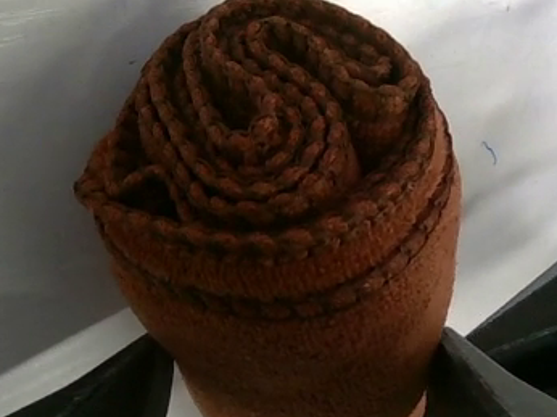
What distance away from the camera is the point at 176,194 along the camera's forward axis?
99mm

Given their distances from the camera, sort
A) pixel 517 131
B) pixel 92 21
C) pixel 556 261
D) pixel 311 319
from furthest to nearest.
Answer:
pixel 556 261
pixel 517 131
pixel 92 21
pixel 311 319

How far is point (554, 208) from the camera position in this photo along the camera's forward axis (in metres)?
0.37

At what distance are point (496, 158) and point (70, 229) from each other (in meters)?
0.20

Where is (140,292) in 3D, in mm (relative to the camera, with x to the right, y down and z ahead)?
(-22, 14, 105)

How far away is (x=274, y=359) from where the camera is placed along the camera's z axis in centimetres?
10.6

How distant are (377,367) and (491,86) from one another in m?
0.16

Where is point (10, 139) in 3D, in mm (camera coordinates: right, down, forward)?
(-50, -13, 122)

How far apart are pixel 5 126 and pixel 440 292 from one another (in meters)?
0.09

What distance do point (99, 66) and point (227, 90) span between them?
3.8cm

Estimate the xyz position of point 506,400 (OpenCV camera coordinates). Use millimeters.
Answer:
(35, 30, 94)

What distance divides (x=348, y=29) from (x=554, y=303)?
0.12 m

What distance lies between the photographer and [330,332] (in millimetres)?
102

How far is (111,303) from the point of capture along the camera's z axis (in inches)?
6.23

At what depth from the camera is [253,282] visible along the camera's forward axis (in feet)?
0.31

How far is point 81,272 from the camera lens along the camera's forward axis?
0.484ft

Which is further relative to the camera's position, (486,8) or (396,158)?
(486,8)

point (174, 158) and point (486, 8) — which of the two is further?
point (486, 8)

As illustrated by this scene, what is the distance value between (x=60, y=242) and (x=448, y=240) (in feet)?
0.27

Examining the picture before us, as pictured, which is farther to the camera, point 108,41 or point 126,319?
point 126,319

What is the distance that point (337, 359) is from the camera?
0.354 ft

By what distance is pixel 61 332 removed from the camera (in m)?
0.15

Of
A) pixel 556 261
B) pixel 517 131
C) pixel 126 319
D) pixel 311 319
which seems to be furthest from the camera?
pixel 556 261
